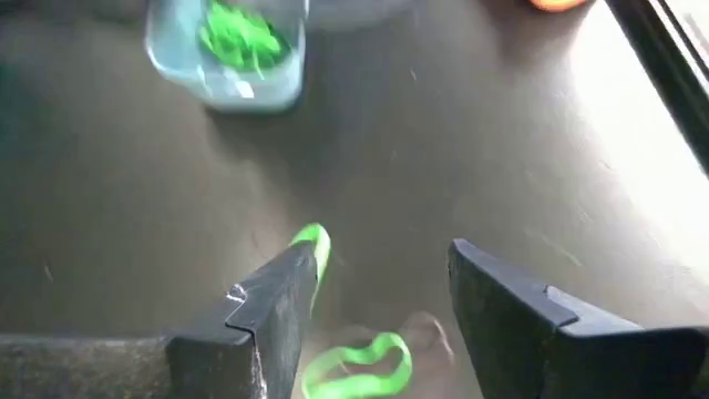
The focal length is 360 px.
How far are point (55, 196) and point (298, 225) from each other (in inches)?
7.47

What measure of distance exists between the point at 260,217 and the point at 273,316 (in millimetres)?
213

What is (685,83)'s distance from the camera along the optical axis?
0.990 ft

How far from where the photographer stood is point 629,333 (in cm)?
4.7

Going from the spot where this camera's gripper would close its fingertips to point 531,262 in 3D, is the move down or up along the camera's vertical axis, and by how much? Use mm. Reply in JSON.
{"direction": "down", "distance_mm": 27}

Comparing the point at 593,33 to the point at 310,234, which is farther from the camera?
the point at 593,33

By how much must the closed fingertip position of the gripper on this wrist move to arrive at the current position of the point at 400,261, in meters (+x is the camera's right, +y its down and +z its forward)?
(0.023, 0.026, 0.155)

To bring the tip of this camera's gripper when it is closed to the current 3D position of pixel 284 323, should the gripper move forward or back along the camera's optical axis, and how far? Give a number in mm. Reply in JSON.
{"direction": "back", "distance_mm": 35}

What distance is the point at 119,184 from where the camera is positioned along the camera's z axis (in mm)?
279

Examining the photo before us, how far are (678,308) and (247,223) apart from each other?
31.7 centimetres

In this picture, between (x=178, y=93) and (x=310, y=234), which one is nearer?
(x=310, y=234)

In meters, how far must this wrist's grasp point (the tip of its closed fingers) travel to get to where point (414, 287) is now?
0.16

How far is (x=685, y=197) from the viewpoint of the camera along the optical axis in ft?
0.92

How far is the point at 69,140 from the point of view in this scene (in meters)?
0.29

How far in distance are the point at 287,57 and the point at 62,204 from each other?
0.688 ft

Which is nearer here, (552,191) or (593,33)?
(552,191)

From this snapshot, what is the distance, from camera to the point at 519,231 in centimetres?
27.1

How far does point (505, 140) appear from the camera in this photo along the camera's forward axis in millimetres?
291

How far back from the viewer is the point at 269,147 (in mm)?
288

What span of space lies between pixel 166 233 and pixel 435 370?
0.22m

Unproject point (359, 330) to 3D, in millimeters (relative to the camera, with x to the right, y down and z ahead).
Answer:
(4, 90, 251)

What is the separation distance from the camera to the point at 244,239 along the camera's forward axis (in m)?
0.27

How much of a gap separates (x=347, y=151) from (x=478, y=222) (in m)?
0.11

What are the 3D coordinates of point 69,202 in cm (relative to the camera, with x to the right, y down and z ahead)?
(-21.9, 0.2, 27.6)

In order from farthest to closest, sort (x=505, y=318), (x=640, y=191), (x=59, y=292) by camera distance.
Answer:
(x=640, y=191)
(x=59, y=292)
(x=505, y=318)

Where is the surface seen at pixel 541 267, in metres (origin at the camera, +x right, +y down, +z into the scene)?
(0.136, 0.049, 0.264)

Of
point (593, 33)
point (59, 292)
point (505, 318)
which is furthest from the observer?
point (593, 33)
